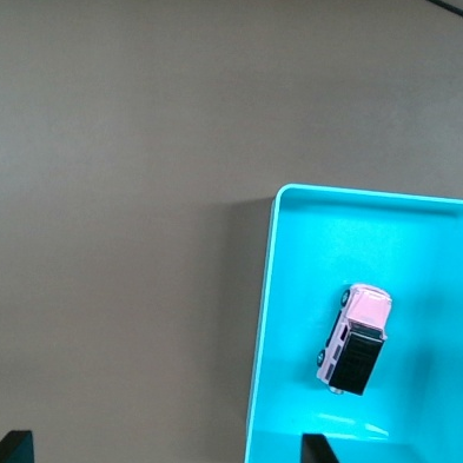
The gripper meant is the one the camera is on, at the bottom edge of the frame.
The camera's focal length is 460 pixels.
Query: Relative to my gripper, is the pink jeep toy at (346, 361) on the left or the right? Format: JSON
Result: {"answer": "right"}
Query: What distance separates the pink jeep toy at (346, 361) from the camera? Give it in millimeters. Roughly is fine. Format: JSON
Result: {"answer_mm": 515}
